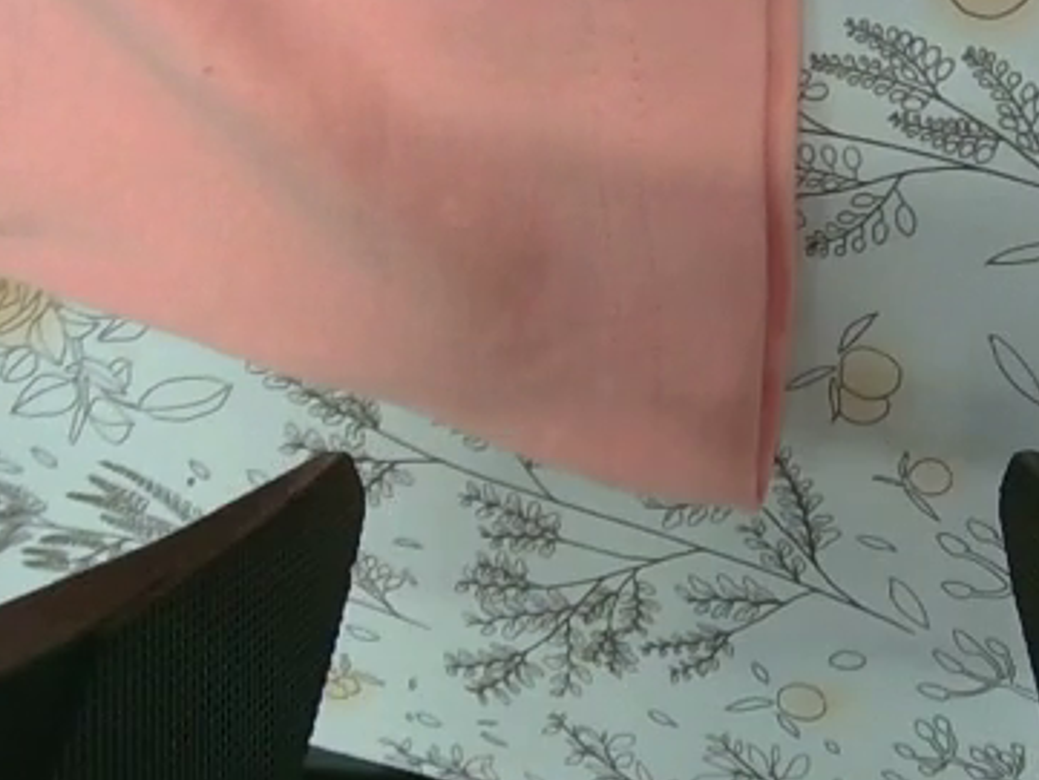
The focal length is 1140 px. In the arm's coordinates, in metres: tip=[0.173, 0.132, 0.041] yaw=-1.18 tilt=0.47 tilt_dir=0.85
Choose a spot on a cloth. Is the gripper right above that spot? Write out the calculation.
Cloth: pixel (300, 1)
Going straight down, the gripper lands at: (725, 370)
Error right in the image ≈ -0.063 m
Error up in the image ≈ 0.054 m
Image right, in the arm's axes = (cos(yaw), sin(yaw)) = (cos(-1.18), sin(-1.18)) = (0.381, -0.925)
Image up, in the arm's axes = (-sin(yaw), cos(yaw)) = (0.925, 0.381)
Move = error right × image right + error up × image up = -0.063 × (0.381, -0.925) + 0.054 × (0.925, 0.381) = (0.026, 0.079) m
Goal = tip + move = (0.173, 0.132) + (0.026, 0.079) = (0.199, 0.211) m
Length of the move = √(0.026² + 0.079²) = 0.083 m
Lined up (within 0.02 m)? 0.083 ≥ 0.02, so no
